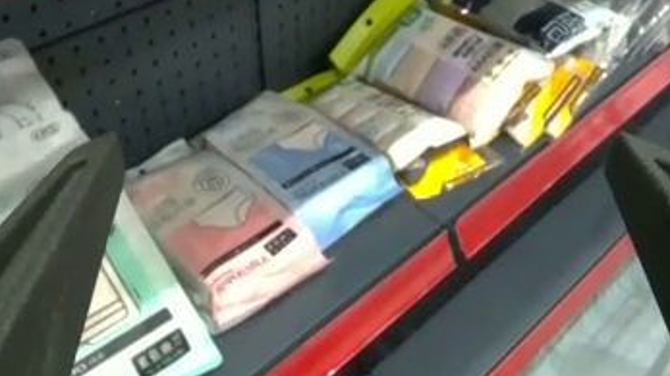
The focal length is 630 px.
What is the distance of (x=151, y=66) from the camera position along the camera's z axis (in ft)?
2.205

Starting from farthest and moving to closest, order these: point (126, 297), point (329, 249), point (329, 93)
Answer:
point (329, 93), point (329, 249), point (126, 297)

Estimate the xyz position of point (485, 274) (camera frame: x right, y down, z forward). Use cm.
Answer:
(25.1, 14.7, 108.0)

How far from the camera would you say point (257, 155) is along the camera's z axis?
652 millimetres

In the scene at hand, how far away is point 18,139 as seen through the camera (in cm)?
53.2

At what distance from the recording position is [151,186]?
63.5 centimetres

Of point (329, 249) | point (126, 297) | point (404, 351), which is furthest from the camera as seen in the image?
point (404, 351)

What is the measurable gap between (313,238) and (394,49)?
11.77 inches

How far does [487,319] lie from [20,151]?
74.9 cm

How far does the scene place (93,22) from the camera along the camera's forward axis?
1.977 feet

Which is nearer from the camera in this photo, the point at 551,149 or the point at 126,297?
the point at 126,297

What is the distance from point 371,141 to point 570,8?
29.0cm

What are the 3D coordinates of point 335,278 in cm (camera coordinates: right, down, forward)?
(-0.2, 8.4, 59.0)

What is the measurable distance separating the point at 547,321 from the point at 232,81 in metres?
0.636

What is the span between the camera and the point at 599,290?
111.8 centimetres

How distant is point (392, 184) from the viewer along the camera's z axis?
646 millimetres

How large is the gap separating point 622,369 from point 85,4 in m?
1.008

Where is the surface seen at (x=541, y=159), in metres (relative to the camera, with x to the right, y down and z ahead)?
(0.230, -0.032, 0.718)

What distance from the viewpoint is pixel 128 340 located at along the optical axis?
1.593 ft

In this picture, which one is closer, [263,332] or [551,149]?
[263,332]

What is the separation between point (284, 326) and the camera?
21.80 inches

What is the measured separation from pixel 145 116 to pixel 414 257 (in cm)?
33.0

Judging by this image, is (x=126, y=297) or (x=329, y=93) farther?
(x=329, y=93)
